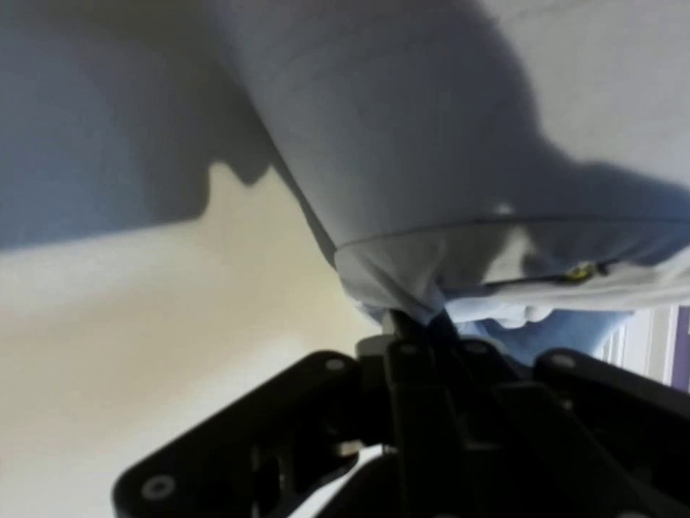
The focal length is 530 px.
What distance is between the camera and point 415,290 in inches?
5.59

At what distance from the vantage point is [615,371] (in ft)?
0.392

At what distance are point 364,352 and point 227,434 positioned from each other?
4.8 cm

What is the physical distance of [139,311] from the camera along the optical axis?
0.164 meters

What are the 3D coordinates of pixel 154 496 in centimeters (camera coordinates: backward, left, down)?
(-8.1, 3.0, 3.7)

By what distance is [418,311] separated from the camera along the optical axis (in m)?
0.144

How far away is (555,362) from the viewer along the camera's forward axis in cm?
12.2

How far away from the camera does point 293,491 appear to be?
0.353ft

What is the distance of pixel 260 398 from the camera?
0.349ft

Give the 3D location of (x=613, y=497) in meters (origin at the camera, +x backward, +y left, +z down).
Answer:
(-0.075, -0.037, 0.033)

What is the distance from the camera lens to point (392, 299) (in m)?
0.146

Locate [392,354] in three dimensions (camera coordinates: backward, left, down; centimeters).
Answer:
(-12.5, -1.1, 2.3)

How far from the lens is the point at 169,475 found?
8.5 cm

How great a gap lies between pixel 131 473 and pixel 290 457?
0.105ft
